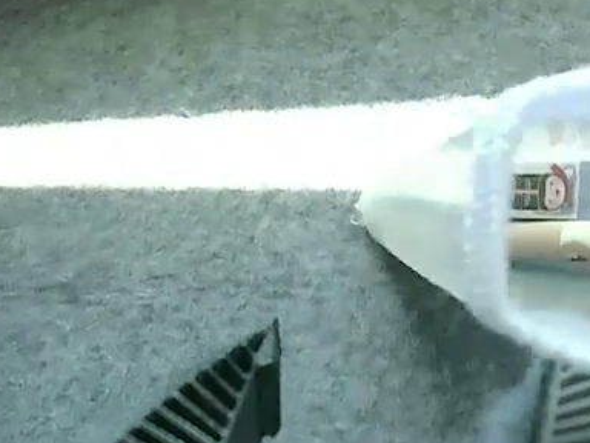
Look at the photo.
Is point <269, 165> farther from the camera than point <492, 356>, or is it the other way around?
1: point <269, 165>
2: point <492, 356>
1: point <269, 165>
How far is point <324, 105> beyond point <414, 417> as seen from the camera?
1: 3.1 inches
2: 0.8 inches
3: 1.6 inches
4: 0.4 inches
1: 3.1 inches
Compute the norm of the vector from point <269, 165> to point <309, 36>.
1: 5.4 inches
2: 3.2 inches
2: 3.2 inches
